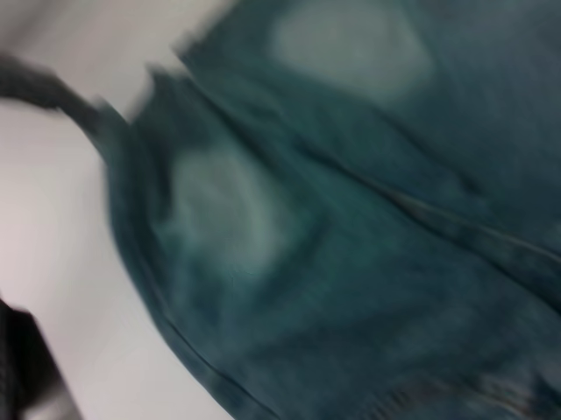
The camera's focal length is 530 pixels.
> What depth would a depth sensor at the camera report for the spot at pixel (99, 98) (inches)? Digits only.
23.2
> Distance of the spot at pixel (115, 219) from the lens (inches)? Digits only.
18.9
> Please determine how far apart the spot at pixel (99, 98) and the spot at pixel (415, 143) are. Measure in inches. Digits only.
15.0
> Which has more distance from the camera: the spot at pixel (243, 206) or the spot at pixel (431, 219)?
spot at pixel (243, 206)
> Quick sanity check: the spot at pixel (495, 13) more than 31 in out from the camera? Yes or no?
no
> From where this photo was taken, how far away is the spot at pixel (415, 143) (inches)? Digits only.
14.1
> If I'm looking through this camera, how far away is the spot at pixel (253, 220) (inches)? Digits only.
15.8
